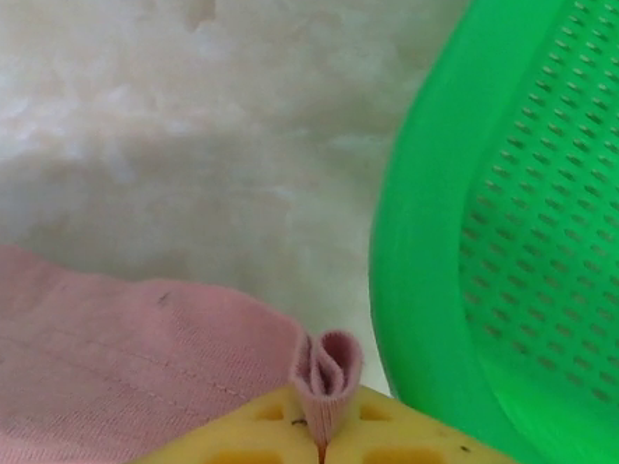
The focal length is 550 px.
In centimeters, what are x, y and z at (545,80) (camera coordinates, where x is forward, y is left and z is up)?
(20.6, -9.1, 5.8)

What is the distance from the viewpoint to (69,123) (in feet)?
0.593

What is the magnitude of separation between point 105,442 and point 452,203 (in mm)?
121

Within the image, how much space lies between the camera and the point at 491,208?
0.198 meters

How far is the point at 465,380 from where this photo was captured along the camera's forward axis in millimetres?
96

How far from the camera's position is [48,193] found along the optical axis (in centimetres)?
17.8

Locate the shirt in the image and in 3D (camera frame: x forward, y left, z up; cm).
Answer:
(56, 357), at (16.6, 7.5, -3.7)

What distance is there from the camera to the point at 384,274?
0.094 meters

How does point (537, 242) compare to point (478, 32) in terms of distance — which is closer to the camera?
point (478, 32)

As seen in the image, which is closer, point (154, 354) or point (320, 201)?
point (154, 354)

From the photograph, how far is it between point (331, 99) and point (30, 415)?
0.137m

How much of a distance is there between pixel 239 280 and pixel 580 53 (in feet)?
0.517

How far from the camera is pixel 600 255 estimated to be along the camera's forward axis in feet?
0.667

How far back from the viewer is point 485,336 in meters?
0.192

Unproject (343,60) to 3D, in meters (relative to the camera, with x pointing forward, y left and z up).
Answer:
(0.198, -0.012, 0.063)

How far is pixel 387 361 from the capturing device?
0.311 feet

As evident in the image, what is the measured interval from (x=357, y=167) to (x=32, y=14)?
12.2 cm

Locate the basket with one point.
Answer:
(600,189)

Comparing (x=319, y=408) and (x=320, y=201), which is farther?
(x=320, y=201)
